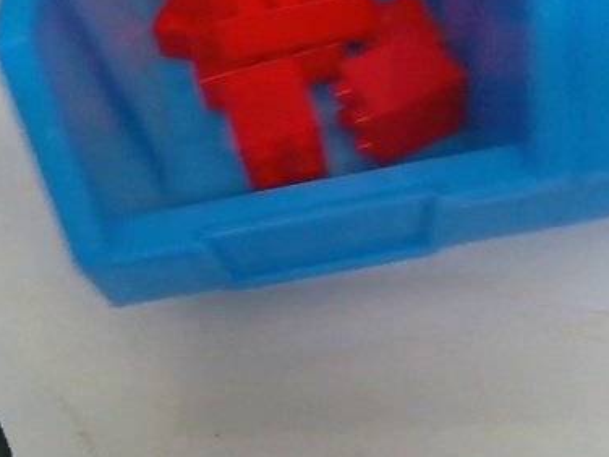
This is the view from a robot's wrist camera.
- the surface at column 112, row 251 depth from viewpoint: 0.194 meters
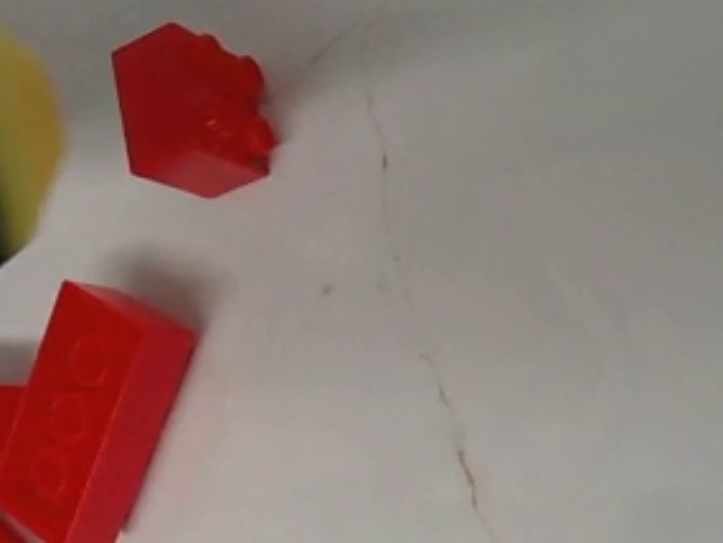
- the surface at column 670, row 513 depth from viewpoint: 0.199 meters
